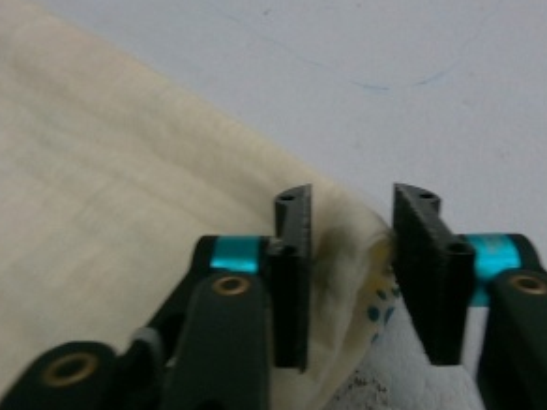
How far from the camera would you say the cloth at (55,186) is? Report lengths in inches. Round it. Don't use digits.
Five inches.
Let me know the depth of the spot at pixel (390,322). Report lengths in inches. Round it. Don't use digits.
Four inches.
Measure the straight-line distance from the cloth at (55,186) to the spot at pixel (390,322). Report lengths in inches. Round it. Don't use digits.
Four inches.
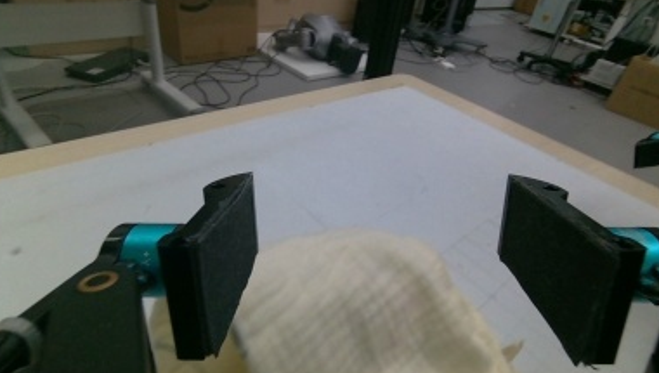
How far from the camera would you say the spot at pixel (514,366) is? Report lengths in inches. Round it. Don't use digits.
Nine inches.
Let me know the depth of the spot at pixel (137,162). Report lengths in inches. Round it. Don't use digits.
Fourteen inches.
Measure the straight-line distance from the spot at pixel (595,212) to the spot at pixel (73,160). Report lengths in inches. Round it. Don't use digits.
Twenty inches.
